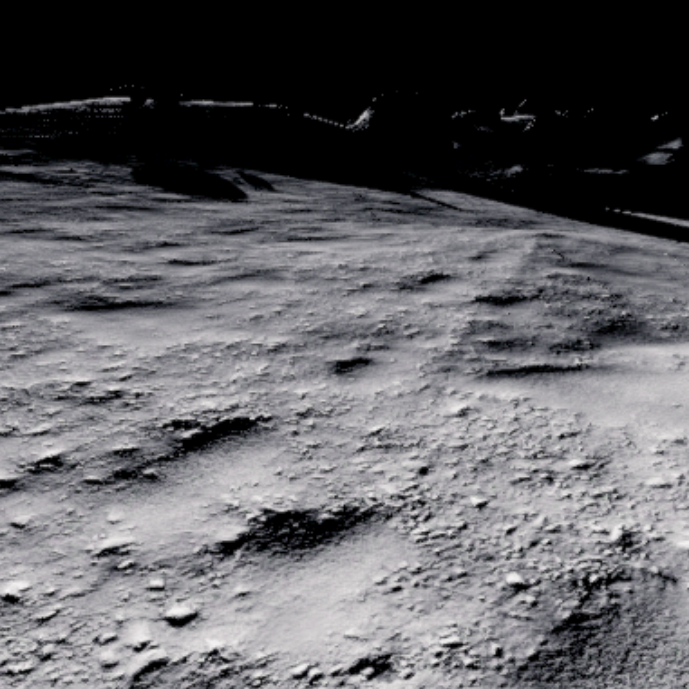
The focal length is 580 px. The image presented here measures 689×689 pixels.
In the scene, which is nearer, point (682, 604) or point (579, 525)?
point (682, 604)

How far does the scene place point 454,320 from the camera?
17.6 feet

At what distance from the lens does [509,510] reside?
2553 mm

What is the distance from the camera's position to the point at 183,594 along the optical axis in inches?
85.9

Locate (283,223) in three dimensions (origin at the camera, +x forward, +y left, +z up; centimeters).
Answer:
(1060, 112, 226)

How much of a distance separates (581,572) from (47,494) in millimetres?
2367

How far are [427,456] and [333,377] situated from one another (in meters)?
1.28

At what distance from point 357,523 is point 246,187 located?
12768 millimetres

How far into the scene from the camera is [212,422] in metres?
3.51

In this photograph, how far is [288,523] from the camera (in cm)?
257

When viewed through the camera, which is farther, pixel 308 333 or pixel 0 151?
pixel 0 151

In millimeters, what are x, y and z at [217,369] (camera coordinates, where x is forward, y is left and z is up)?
(4302, 927, -176)

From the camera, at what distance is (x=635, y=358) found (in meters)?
4.54

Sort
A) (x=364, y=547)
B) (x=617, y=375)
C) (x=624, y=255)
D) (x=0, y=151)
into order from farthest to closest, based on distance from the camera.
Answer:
1. (x=0, y=151)
2. (x=624, y=255)
3. (x=617, y=375)
4. (x=364, y=547)

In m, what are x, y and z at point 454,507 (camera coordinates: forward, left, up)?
(2.61, -0.50, -0.72)

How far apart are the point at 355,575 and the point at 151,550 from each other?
85 centimetres

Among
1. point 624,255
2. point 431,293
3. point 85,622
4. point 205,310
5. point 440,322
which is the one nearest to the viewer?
point 85,622

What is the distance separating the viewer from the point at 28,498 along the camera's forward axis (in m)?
2.77

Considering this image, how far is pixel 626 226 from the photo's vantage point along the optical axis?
1523 cm

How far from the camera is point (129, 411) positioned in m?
3.66

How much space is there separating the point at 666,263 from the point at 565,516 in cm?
704

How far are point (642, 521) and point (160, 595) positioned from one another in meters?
1.94

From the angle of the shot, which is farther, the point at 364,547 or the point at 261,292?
the point at 261,292
